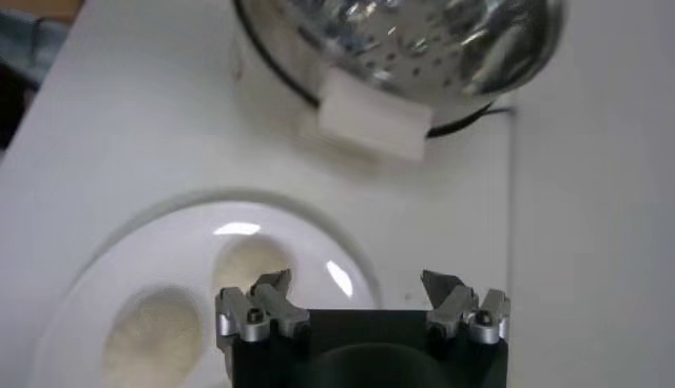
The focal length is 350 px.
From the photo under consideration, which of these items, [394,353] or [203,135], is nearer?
[394,353]

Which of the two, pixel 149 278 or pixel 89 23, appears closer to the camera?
pixel 149 278

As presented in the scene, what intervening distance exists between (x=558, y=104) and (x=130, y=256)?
23.36 inches

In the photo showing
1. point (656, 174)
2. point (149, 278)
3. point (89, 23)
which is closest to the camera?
point (149, 278)

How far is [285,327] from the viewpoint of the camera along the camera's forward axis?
0.15 metres

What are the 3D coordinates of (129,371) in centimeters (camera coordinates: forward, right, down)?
(32.0, -19.8, 16.5)

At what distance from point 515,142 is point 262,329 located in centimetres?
45.9

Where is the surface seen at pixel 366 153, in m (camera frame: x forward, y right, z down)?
(0.427, 0.031, -0.052)

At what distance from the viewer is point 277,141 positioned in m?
0.40

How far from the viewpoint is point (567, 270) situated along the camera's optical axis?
18.36 inches

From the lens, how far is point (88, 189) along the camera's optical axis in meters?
0.35

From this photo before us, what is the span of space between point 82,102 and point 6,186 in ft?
0.35

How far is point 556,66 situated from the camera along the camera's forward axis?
526 mm

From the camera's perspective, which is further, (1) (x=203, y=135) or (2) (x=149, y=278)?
(1) (x=203, y=135)

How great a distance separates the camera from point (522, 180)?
476mm

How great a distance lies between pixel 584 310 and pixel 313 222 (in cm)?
38.5

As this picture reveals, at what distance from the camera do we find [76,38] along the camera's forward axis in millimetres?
373

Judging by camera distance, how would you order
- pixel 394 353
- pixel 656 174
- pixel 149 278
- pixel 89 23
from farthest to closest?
pixel 656 174 → pixel 89 23 → pixel 149 278 → pixel 394 353

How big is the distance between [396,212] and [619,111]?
0.42 meters

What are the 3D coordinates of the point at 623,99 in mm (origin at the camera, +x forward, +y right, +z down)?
(543, 448, -152)

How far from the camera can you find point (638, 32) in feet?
1.90

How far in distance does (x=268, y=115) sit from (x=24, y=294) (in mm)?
293

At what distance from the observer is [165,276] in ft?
1.12
